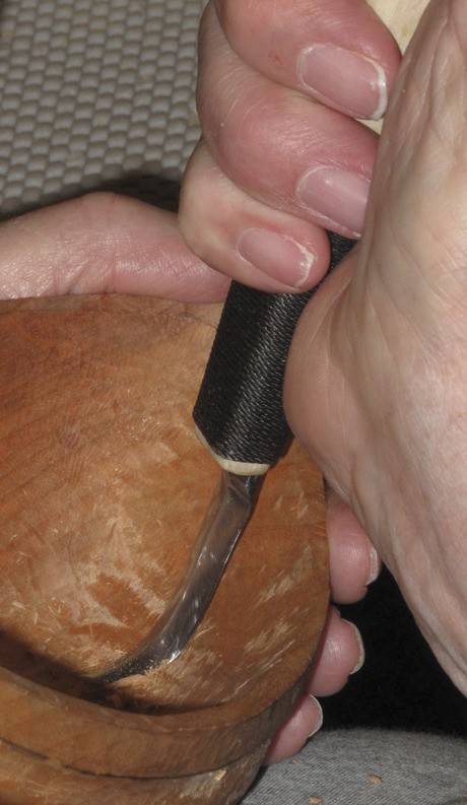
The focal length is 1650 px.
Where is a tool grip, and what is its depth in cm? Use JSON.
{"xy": [252, 376], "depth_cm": 25.1}
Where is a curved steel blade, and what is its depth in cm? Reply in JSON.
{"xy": [194, 578], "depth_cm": 27.9}
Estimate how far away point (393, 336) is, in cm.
21.5
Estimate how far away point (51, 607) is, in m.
0.29
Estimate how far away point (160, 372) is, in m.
0.29
